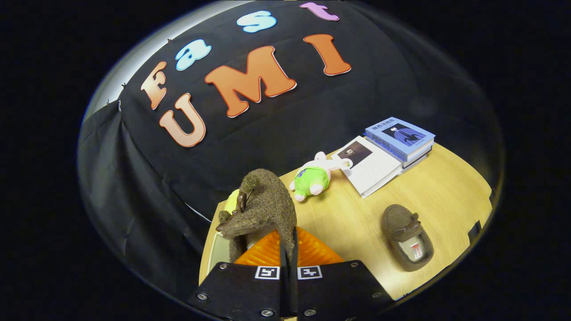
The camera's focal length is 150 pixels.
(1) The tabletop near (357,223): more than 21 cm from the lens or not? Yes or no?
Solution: yes
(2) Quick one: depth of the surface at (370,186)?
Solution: 36.5 cm
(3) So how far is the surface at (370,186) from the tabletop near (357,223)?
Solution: 12.6 cm
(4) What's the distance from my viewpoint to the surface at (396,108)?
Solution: 62.9 cm
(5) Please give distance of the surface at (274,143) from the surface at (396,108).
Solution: 76.1 cm
